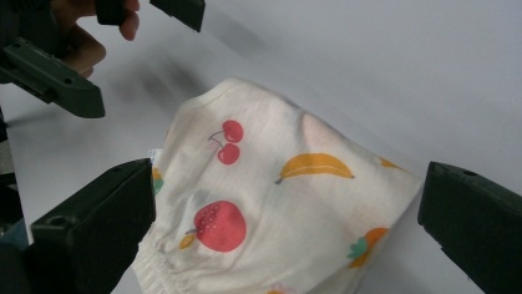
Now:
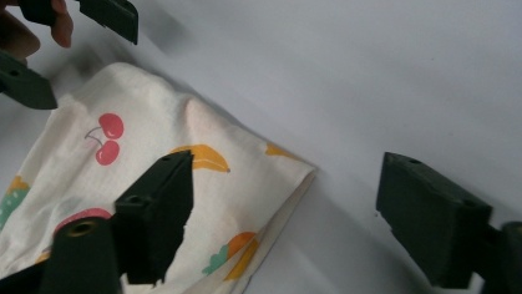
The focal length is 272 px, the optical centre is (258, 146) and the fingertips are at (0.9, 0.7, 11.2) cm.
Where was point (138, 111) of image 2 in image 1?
[259, 120]
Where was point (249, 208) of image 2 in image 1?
[378, 209]
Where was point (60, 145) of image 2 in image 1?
[186, 144]
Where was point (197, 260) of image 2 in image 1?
[334, 249]
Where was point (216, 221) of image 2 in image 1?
[345, 218]
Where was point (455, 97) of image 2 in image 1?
out of view
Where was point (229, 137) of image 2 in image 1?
[350, 149]
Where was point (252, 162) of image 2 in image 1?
[375, 172]
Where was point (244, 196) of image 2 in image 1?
[371, 199]
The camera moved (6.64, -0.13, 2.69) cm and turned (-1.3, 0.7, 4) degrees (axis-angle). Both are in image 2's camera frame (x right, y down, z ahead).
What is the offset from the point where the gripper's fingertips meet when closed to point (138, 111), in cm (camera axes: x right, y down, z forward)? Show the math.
In image 1: (259, 120)
Lens distortion: small
With the camera's turn undone = (259, 120) rotated by (1.3, -0.7, -4) degrees = (254, 114)
Disparity in x = 254 - 138 = 116 px
Pixels from centre = 254 - 258 = -4 px
Depth = (focal length × move right - pixels from centre × move ahead) / disparity = (272 × 6.64 - (-4) × 2.69) / 116 = (1806.08 - (-10.76)) / 116 = 1816.84 / 116 = 15.7 cm
Right of the camera = (x - centre x) × depth / focal length = (138 - 258) × 15.7 / 272 = -6.9 cm
Down from the camera = (y - centre y) × depth / focal length = (111 - 146) × 15.7 / 272 = -2.0 cm
Offset = (right, down, depth) - fingertips = (-6.9, -2.0, 15.7) - (0.9, 0.7, 11.2) = (-7.8, -2.7, 4.5) cm
Between the fingers? no
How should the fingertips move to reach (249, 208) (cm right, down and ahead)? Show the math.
In image 1: (378, 209)
Lens distortion: small
With the camera's turn undone = (378, 209) rotated by (1.3, -0.7, -4) degrees = (377, 194)
Disparity in x = 377 - 249 = 128 px
Pixels from centre = 377 - 258 = 119 px
Depth = (focal length × move right - pixels from centre × move ahead) / disparity = (272 × 6.64 - 119 × 2.69) / 128 = (1806.08 - 320.11) / 128 = 1485.97 / 128 = 11.6 cm
Right of the camera = (x - centre x) × depth / focal length = (249 - 258) × 11.6 / 272 = -0.4 cm
Down from the camera = (y - centre y) × depth / focal length = (208 - 146) × 11.6 / 272 = 2.6 cm
Offset = (right, down, depth) - fingertips = (-0.4, 2.6, 11.6) - (0.9, 0.7, 11.2) = (-1.3, 1.9, 0.4) cm
Between the fingers? no
